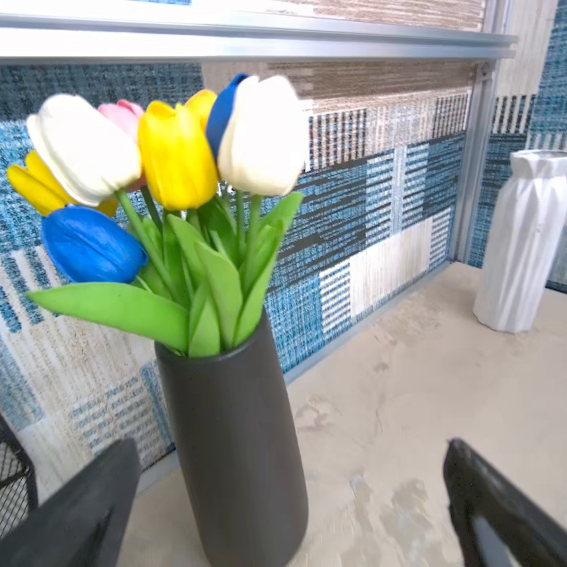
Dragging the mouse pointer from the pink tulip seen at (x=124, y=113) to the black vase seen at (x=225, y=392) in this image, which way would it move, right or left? Right.
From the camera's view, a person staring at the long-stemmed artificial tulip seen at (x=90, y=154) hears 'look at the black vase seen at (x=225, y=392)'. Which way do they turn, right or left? Right.
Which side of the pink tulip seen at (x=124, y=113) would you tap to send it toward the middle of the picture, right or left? Left.
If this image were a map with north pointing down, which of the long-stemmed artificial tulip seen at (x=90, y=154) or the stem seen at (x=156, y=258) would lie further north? The stem.
